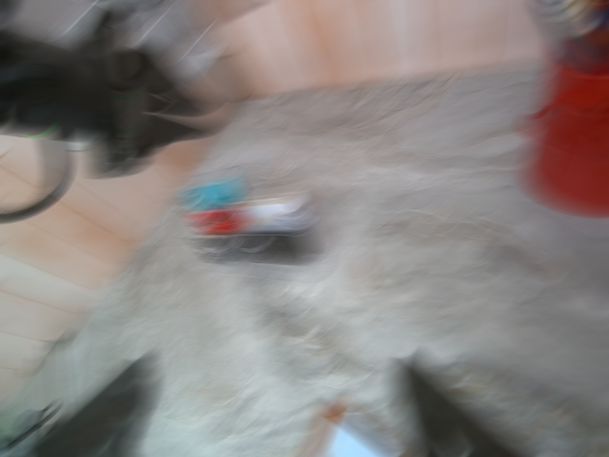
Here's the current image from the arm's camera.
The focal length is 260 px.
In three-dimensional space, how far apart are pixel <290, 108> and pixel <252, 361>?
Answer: 44.4 cm
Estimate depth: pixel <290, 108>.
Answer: 52.5 cm
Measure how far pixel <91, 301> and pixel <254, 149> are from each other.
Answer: 53.6 cm
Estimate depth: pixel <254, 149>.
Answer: 51.5 cm
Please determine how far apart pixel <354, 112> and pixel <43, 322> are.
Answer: 77.6 cm
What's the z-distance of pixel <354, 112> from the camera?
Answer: 42.4 cm
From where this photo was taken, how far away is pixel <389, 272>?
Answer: 27.6 cm
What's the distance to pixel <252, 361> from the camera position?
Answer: 29.1 cm
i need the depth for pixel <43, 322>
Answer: 51.1 cm
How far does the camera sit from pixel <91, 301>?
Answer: 57.4 cm
